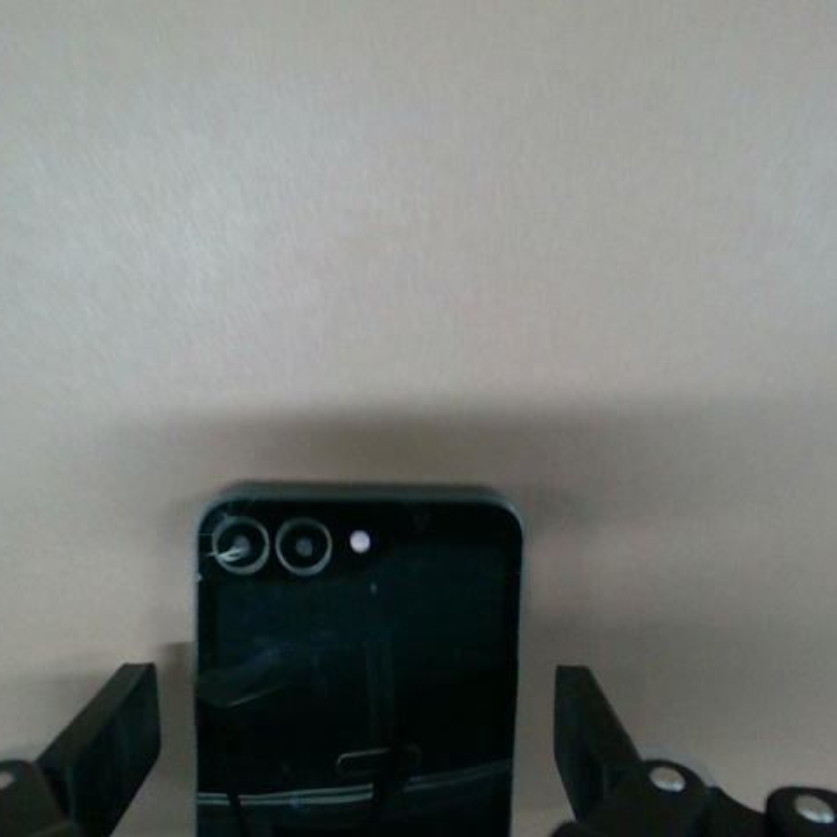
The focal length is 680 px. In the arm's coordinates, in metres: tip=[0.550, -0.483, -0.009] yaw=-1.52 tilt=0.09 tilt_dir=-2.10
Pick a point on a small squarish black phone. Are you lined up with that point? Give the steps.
Small squarish black phone: pixel (354, 682)
Spot straight below the gripper: (357, 681)
Error right in the picture ~ 0.000 m
Error up in the picture ~ 0.010 m
Picture right, in the arm's axes = (cos(yaw), sin(yaw)) = (cos(-1.52), sin(-1.52)) = (0.051, -0.999)
Picture up, in the arm's axes = (-sin(yaw), cos(yaw)) = (0.999, 0.051)
Move = error right * picture right + error up * picture up = 0.000 * (0.051, -0.999) + 0.010 * (0.999, 0.051) = (0.010, 0.001) m
Goal = tip + move = (0.550, -0.483) + (0.010, 0.001) = (0.560, -0.482) m
Distance to move = sqrt(0.010**2 + 0.001**2) = 0.010 m
Lined up (within 0.02 m)? 0.010 < 0.02, so yes
